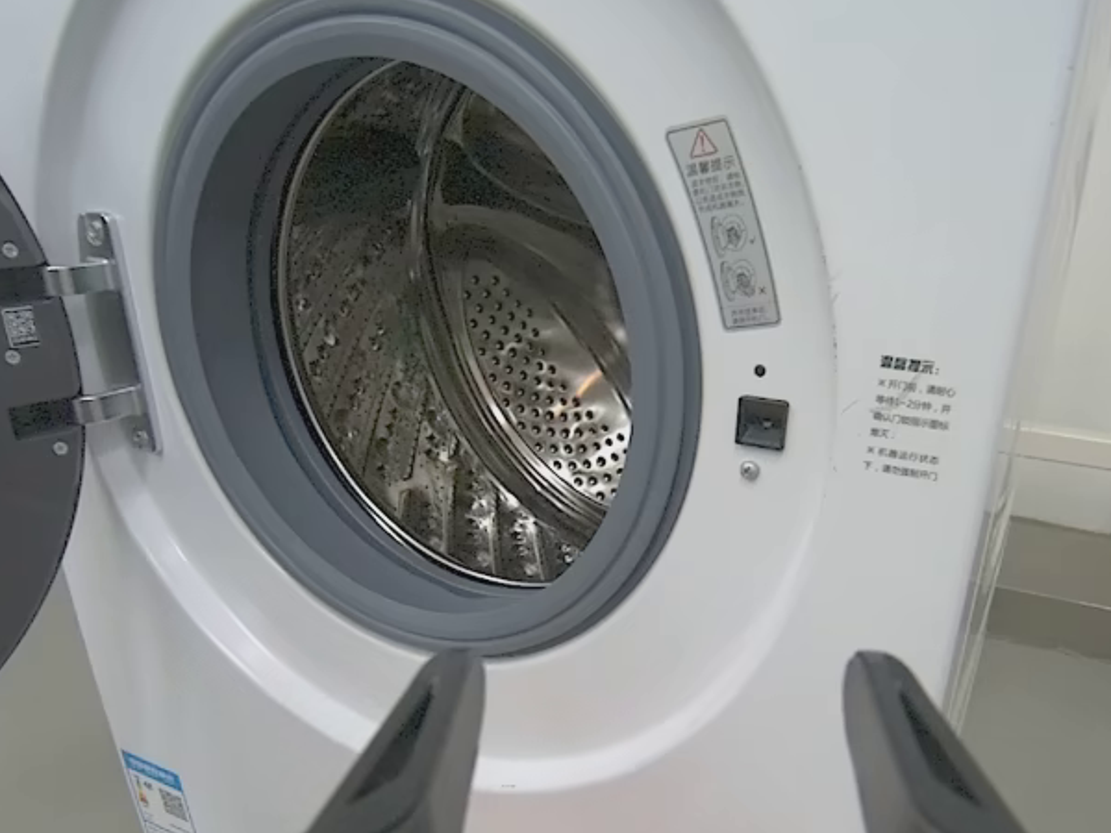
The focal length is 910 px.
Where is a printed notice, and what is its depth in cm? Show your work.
Position in the image: (704, 149)
Opposite edges: (697, 124), (757, 326)
Apparent size = sqrt((757 - 697)^2 + (326 - 124)^2) = 211 px
Actual size ≈ 8.2 cm
Depth = focal length * actual size / apparent size = 910 * 8.2 / 211 = 35.4 cm
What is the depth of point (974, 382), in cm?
32.9
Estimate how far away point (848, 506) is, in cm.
36.7
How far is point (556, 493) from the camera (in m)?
0.805
